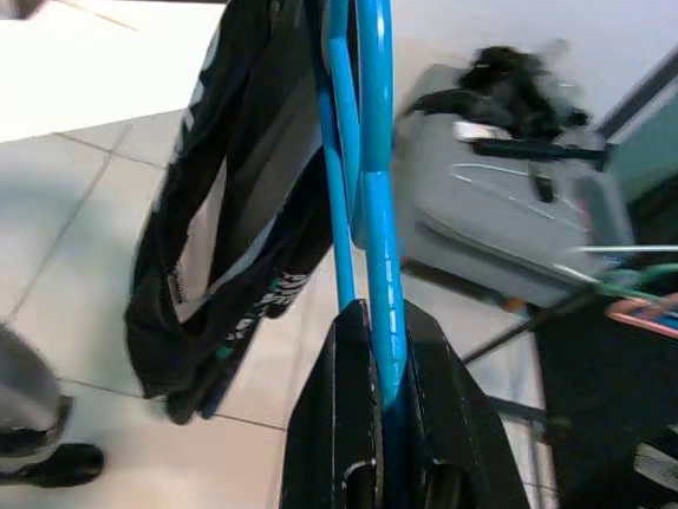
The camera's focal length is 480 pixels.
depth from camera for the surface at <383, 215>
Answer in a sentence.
The camera is separated from the surface at <383, 215> by 8.2 centimeters.

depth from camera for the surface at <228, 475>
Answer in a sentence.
The camera is separated from the surface at <228, 475> by 82.9 centimeters.

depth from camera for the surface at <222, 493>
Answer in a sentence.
The camera is separated from the surface at <222, 493> by 81.5 centimeters.

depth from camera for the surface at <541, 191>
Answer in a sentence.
The camera is separated from the surface at <541, 191> by 96.9 centimeters.

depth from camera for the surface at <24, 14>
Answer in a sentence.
The camera is separated from the surface at <24, 14> by 119.1 centimeters.

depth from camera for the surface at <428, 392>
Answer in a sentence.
The camera is separated from the surface at <428, 392> by 7.2 centimeters.

